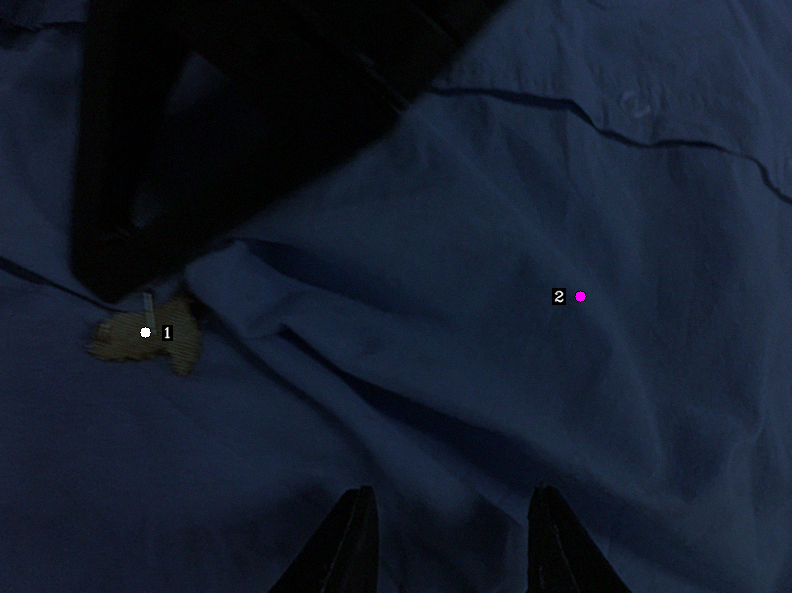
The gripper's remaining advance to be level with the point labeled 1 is 2.3 cm.
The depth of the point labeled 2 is 12.2 cm.
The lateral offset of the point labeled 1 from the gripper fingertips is 7.3 cm left.
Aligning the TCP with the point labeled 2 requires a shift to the right.
